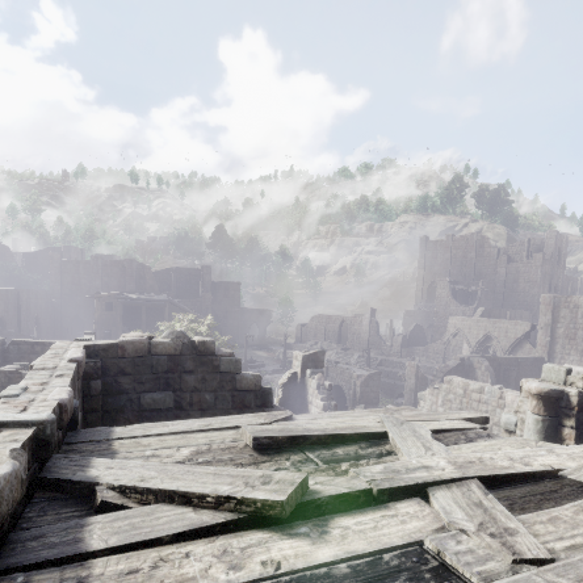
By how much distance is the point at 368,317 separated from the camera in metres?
59.4

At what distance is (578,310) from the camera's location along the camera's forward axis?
37369mm

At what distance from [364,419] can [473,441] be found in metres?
1.68

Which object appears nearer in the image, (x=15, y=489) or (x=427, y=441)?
(x=15, y=489)

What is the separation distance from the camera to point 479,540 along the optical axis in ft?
9.48

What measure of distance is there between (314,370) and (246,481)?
17149mm

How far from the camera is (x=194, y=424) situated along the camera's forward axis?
6140 mm

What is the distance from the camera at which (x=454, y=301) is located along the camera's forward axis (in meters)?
61.0

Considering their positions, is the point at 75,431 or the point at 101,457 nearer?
the point at 101,457

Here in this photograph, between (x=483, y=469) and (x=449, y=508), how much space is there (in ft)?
3.41

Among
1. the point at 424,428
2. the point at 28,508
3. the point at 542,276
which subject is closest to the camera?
the point at 28,508

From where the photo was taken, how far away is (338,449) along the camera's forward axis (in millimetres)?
5171

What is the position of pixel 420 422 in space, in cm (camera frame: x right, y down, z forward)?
(207, 211, 648)

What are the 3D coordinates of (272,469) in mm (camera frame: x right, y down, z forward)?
(-207, 1988, 4461)

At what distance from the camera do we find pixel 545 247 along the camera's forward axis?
215ft

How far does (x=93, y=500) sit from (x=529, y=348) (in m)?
46.2

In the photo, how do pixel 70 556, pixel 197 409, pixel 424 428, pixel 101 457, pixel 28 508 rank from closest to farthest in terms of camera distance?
1. pixel 70 556
2. pixel 28 508
3. pixel 101 457
4. pixel 424 428
5. pixel 197 409

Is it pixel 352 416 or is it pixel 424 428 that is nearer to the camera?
pixel 424 428

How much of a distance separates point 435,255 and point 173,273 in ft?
146

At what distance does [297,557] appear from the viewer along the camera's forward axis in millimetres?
2723

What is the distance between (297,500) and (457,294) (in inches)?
2698

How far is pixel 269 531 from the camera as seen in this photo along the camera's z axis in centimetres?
305

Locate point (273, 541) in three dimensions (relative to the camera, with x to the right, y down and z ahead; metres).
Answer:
(-0.13, 1.85, 2.91)
